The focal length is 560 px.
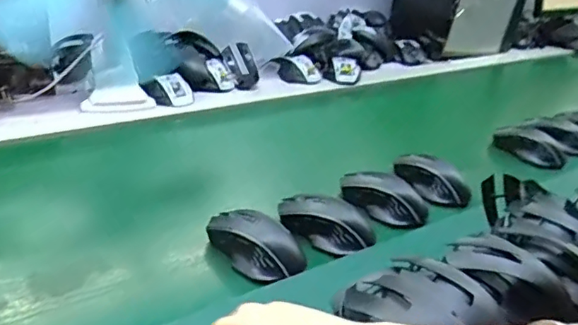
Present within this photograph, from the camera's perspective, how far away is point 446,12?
1408mm

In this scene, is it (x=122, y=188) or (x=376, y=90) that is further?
(x=376, y=90)

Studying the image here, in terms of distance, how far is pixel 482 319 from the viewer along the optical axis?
452 millimetres

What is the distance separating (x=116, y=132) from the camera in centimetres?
86.0

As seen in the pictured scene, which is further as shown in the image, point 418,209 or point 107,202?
point 107,202

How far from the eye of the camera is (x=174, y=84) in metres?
0.952

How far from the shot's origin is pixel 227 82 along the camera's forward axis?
104.2 cm

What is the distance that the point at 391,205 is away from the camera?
705 mm

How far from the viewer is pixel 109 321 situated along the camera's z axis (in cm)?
83.0

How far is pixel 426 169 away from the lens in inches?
30.69

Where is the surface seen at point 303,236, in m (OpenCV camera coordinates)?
(0.017, 0.087, 0.657)

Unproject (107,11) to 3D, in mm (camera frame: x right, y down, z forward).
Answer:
(-281, -233, 867)

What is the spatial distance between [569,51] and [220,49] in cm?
93.3

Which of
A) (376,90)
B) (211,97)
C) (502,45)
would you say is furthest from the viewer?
(502,45)

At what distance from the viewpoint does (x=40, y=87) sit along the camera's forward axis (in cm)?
90.7

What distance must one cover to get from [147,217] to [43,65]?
28.5cm

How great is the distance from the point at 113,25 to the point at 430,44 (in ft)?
2.839

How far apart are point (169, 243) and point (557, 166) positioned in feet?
2.147

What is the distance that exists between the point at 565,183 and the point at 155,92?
699 millimetres

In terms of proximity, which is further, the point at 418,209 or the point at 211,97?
the point at 211,97

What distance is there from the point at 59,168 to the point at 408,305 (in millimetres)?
610

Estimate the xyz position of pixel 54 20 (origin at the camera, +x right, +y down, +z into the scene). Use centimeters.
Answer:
(-35.9, -21.7, 85.5)

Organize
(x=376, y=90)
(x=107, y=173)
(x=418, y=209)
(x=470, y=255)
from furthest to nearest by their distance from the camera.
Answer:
(x=376, y=90) → (x=107, y=173) → (x=418, y=209) → (x=470, y=255)
